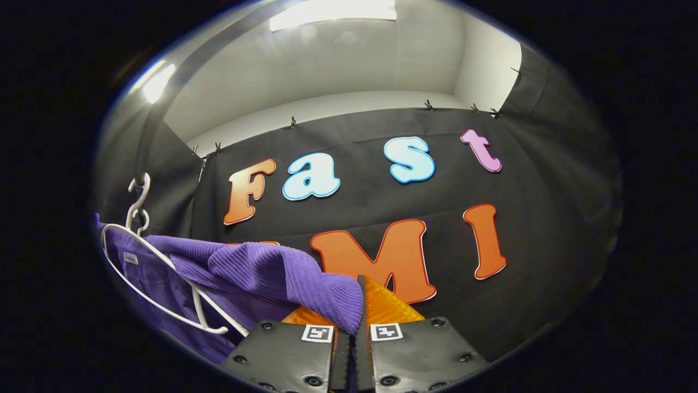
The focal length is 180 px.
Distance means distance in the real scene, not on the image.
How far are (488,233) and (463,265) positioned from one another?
16.5cm

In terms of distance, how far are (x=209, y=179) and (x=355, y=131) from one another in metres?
0.88

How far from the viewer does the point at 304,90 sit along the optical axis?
1603mm

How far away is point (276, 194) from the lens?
2.157 feet

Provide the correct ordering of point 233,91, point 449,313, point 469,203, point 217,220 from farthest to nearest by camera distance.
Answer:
point 233,91, point 217,220, point 469,203, point 449,313

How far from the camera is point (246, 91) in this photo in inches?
54.32

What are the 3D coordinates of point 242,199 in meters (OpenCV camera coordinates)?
(-0.480, -0.007, 0.678)

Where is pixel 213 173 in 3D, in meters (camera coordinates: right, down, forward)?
(-0.815, -0.183, 0.798)

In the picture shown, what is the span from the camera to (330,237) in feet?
1.78

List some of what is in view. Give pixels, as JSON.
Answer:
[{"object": "purple garment", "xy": [283, 273]}, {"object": "light panel", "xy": [332, 14]}]

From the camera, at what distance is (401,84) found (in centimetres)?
160.6

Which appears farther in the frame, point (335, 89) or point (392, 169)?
point (335, 89)

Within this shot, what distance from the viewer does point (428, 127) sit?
2.367ft

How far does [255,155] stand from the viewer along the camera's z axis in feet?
2.61

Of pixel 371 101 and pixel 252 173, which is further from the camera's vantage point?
pixel 371 101

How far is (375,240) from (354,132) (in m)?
0.55

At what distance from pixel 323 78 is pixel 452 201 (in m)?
1.92

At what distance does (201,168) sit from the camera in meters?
0.84
